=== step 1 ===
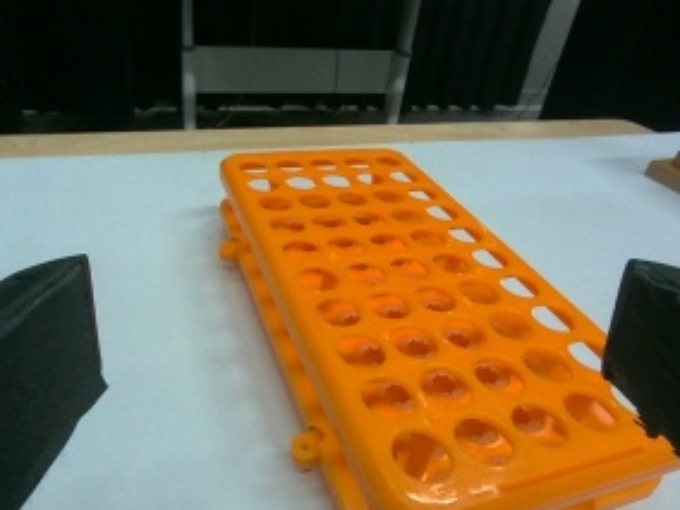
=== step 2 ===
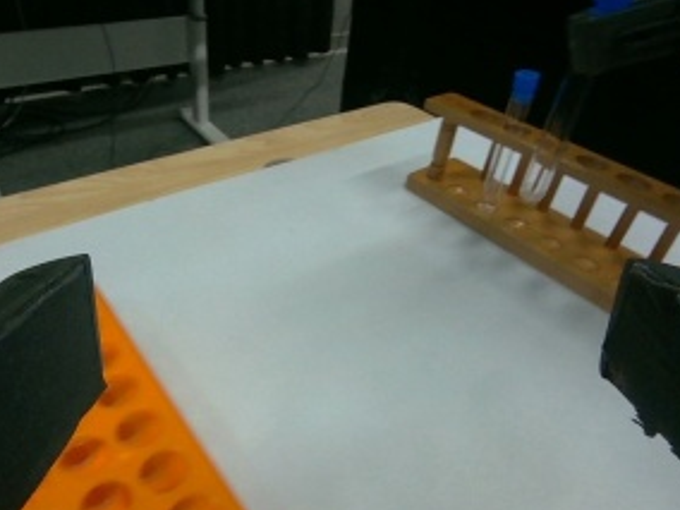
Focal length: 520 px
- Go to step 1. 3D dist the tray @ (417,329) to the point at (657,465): 9 cm
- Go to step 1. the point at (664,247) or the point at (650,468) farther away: The point at (664,247)
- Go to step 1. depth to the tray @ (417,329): 21 cm
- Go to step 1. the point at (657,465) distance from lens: 18 cm
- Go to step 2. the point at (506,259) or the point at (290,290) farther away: The point at (506,259)
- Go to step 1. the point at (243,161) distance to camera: 31 cm
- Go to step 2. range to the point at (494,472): 27 cm
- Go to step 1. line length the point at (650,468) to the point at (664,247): 27 cm
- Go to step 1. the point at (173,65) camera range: 208 cm
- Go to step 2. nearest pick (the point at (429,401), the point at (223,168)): The point at (429,401)
